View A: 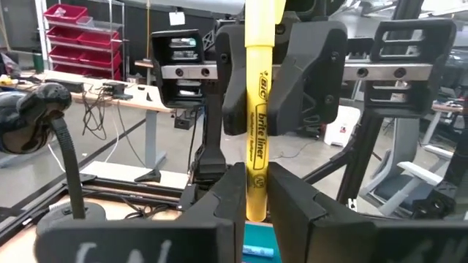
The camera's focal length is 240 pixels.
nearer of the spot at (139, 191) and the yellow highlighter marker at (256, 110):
yellow highlighter marker at (256, 110)
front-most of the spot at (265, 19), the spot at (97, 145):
spot at (265, 19)
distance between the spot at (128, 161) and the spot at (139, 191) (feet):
6
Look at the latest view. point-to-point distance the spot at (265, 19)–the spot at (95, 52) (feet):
17
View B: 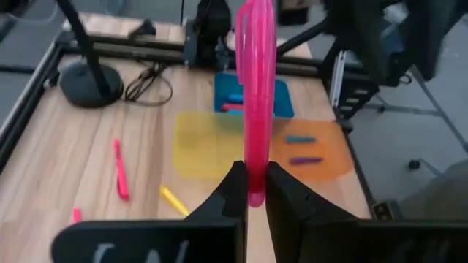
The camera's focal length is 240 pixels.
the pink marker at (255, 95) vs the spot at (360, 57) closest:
pink marker at (255, 95)
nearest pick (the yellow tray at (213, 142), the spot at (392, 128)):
yellow tray at (213, 142)
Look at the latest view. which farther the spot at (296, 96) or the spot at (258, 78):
spot at (296, 96)
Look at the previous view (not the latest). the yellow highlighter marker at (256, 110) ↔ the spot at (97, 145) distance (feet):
10
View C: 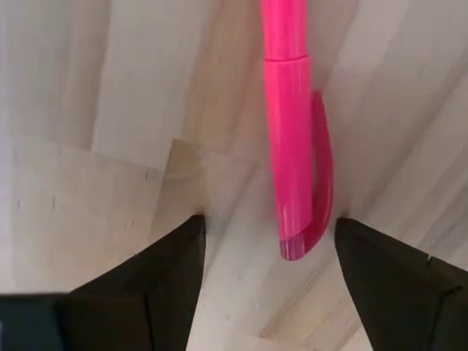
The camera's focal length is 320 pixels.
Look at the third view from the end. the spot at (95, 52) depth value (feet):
14
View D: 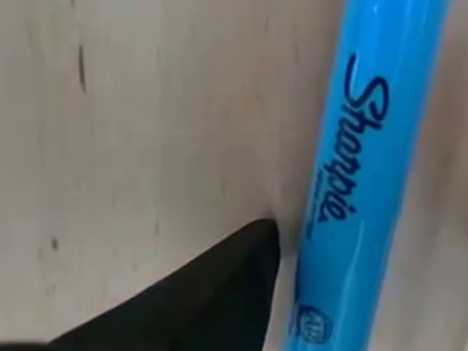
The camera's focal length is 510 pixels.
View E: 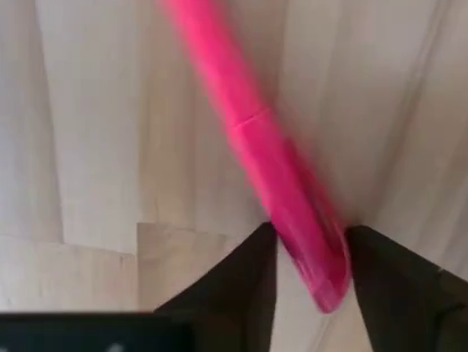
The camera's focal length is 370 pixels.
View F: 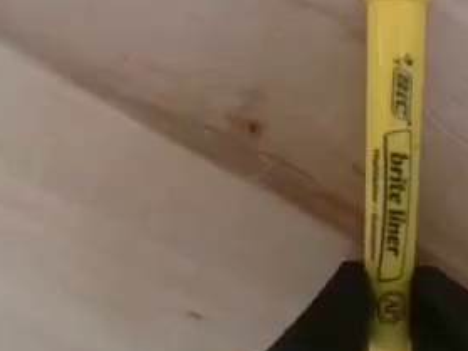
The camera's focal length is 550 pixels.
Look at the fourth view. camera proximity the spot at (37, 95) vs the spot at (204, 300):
spot at (204, 300)
